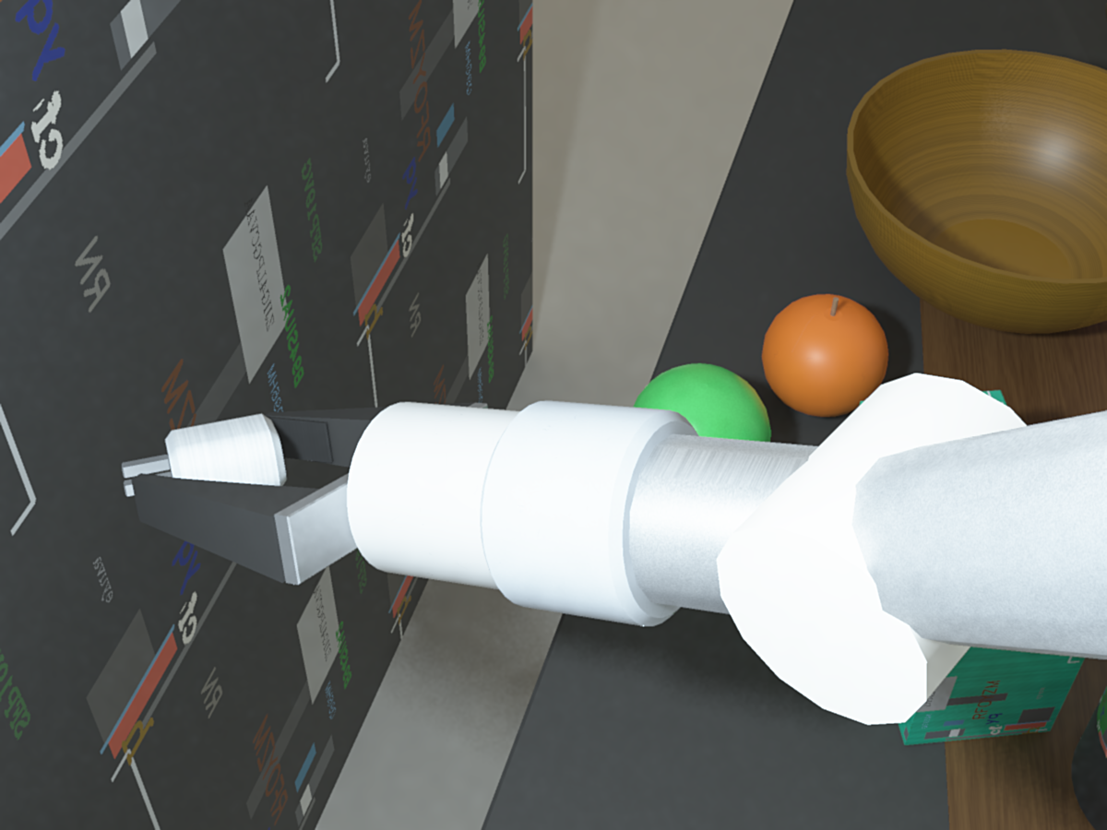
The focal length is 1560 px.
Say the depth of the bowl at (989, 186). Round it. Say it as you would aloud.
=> Eighty-eight centimetres
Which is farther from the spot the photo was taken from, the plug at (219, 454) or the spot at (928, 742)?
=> The spot at (928, 742)
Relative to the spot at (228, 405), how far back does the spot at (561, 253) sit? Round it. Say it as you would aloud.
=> Eighty-seven centimetres
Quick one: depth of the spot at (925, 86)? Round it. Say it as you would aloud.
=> Eighty-six centimetres
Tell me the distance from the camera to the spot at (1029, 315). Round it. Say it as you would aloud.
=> Seventy-five centimetres
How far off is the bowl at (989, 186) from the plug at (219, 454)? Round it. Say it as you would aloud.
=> Fifty-one centimetres
